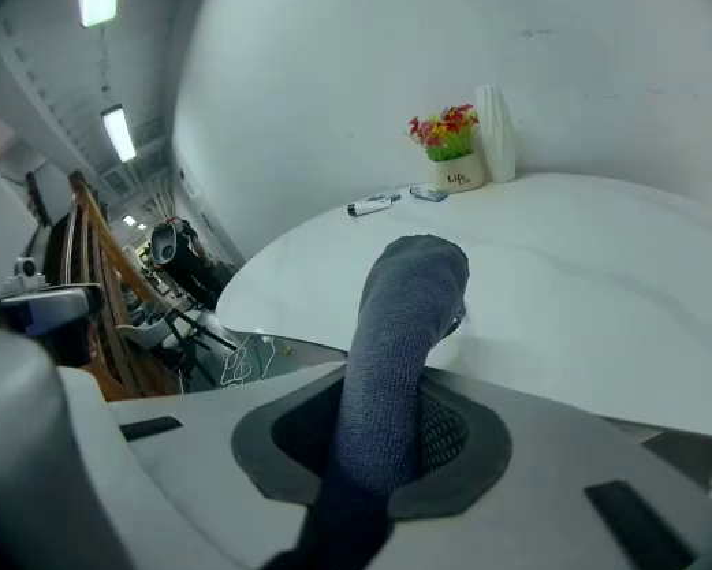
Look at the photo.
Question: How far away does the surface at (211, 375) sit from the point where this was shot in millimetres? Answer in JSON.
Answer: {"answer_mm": 1555}

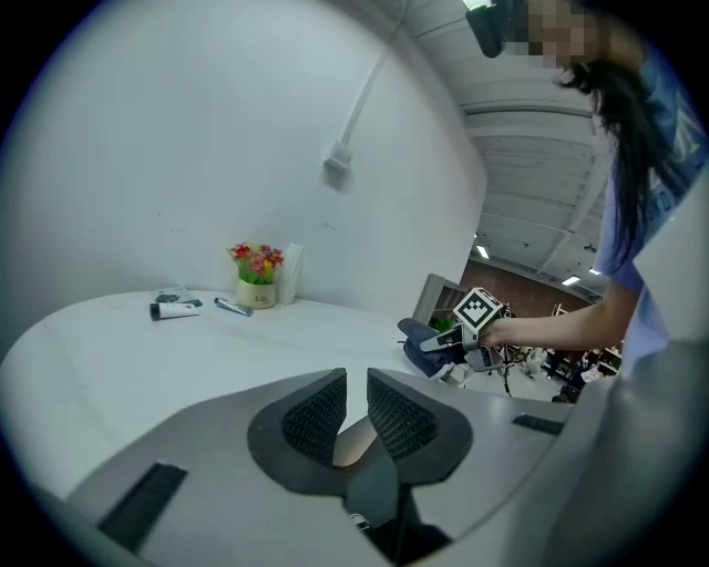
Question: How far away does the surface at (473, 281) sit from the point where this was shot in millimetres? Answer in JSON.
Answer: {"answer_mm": 4349}

